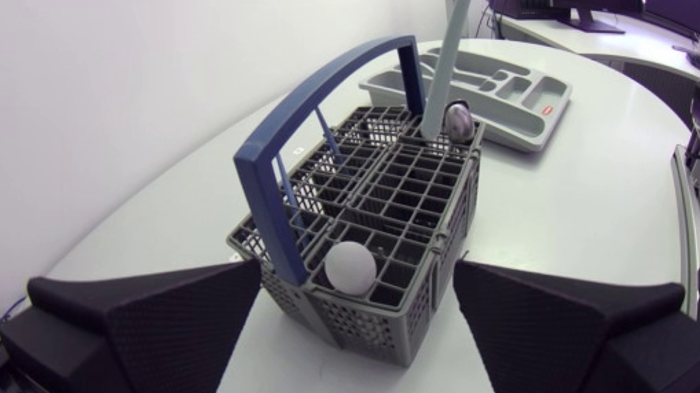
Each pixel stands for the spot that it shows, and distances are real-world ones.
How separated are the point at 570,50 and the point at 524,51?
0.683 ft

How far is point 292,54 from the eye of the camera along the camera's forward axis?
0.768 metres

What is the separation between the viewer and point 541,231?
0.309 metres

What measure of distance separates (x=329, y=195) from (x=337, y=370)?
0.513 ft

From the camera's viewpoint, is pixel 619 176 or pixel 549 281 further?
pixel 619 176

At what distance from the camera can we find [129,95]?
49.6 centimetres

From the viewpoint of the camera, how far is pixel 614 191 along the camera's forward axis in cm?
31.6

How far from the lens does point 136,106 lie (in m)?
0.517

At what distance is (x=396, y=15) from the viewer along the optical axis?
1.009 meters

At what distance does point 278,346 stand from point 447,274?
177 millimetres

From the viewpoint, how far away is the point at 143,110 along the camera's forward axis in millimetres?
532

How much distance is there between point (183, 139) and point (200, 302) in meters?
0.675

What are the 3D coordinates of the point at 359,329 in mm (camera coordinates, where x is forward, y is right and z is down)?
(207, 7, 94)

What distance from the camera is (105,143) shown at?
1.596 feet

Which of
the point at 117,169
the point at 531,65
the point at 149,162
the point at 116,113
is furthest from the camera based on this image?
the point at 531,65

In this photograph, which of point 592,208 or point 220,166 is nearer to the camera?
point 592,208

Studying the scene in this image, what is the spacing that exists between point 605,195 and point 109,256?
2.575ft

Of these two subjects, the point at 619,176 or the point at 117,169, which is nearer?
the point at 619,176

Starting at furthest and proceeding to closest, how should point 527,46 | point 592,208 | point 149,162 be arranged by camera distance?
point 527,46, point 149,162, point 592,208

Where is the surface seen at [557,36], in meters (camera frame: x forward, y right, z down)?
(0.876, 0.788, -0.603)

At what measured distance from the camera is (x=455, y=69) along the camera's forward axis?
63.4 cm

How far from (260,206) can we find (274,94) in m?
0.700

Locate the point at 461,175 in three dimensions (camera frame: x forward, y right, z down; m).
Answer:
(0.228, 0.085, -0.016)
